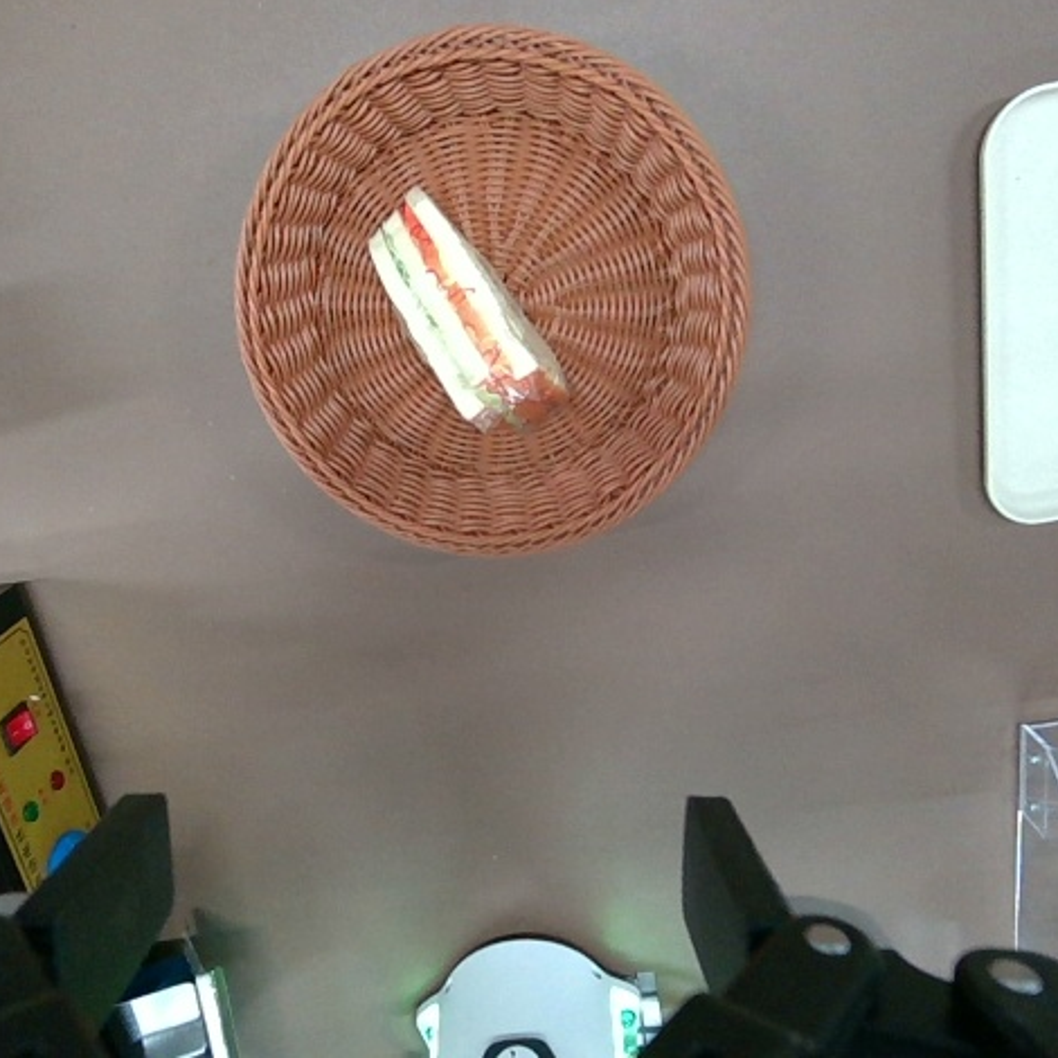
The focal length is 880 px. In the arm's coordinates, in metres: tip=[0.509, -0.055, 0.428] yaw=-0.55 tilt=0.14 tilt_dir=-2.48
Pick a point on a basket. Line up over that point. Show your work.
Basket: at (336, 406)
Where the gripper would land: (508, 415)
Gap right in the image ≈ -0.109 m
Gap up in the image ≈ 0.011 m
Image right, in the arm's axes = (cos(yaw), sin(yaw)) = (cos(-0.55), sin(-0.55)) = (0.853, -0.523)
Image up, in the arm's axes = (-sin(yaw), cos(yaw)) = (0.523, 0.853)
Move = gap right · image right + gap up · image up = -0.109 · (0.853, -0.523) + 0.011 · (0.523, 0.853) = (-0.087, 0.066) m
New position = tip + move = (0.509, -0.055) + (-0.087, 0.066) = (0.422, 0.011) m
Distance to move = √((-0.087)² + 0.066²) = 0.109 m
Lined up already (within 0.02 m)? 0.109 ≥ 0.02, so no
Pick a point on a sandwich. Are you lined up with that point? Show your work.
Sandwich: at (460, 316)
Where the gripper would land: (508, 415)
Gap right in the image ≈ -0.021 m
Gap up in the image ≈ 0.070 m
Image right, in the arm's axes = (cos(yaw), sin(yaw)) = (cos(-0.55), sin(-0.55)) = (0.853, -0.523)
Image up, in the arm's axes = (-sin(yaw), cos(yaw)) = (0.523, 0.853)
Move = gap right · image right + gap up · image up = -0.021 · (0.853, -0.523) + 0.070 · (0.523, 0.853) = (0.019, 0.071) m
New position = tip + move = (0.509, -0.055) + (0.019, 0.071) = (0.528, 0.016) m
Distance to move = √(0.019² + 0.071²) = 0.073 m
Lined up (within 0.02 m)? 0.073 ≥ 0.02, so no
